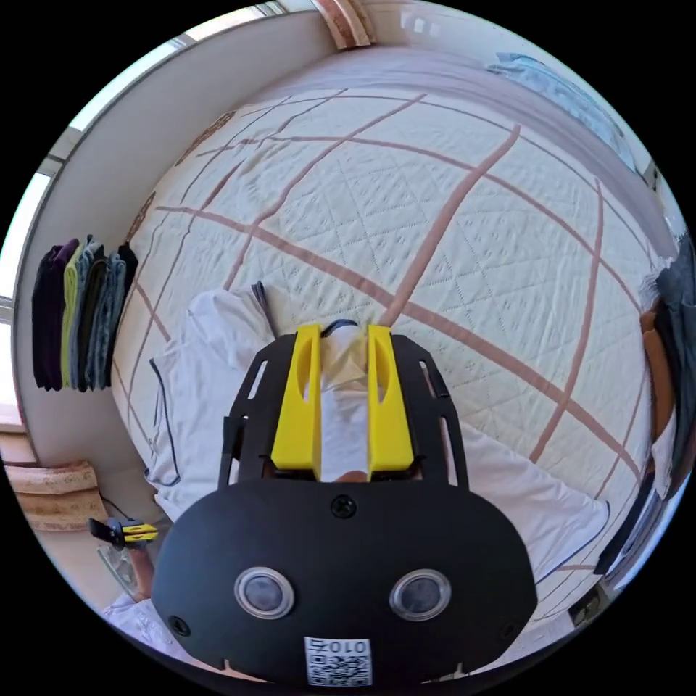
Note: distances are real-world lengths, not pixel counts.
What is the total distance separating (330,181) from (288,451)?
282mm

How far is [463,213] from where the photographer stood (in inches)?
6.38

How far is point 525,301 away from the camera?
0.478ft

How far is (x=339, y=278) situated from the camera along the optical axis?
0.612ft

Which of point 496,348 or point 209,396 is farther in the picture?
point 209,396

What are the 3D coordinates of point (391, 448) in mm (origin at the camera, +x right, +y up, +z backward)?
(15, -32, -64)

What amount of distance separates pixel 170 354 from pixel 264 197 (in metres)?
0.27

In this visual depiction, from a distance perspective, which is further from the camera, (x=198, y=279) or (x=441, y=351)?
(x=198, y=279)

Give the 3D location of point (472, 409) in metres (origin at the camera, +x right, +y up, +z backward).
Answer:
(0.106, -0.047, -0.153)

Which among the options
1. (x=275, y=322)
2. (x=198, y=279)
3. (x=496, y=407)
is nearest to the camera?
(x=496, y=407)

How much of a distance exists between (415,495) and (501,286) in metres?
0.19

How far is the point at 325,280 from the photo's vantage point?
0.19m

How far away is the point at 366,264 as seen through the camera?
18.2 centimetres

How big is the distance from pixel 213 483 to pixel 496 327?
364 mm

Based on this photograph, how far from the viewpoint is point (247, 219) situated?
0.22 meters

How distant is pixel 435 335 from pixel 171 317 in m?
0.37

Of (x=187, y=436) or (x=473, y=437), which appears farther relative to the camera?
(x=187, y=436)

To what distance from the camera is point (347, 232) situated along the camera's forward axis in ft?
0.62

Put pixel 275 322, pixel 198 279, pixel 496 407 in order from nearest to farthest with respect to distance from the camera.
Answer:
pixel 496 407, pixel 275 322, pixel 198 279

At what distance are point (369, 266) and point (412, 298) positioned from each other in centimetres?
5.1

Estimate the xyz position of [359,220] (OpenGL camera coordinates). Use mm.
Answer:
(11, 141, -187)

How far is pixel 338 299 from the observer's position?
0.18 meters

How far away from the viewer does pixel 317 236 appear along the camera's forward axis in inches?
7.70
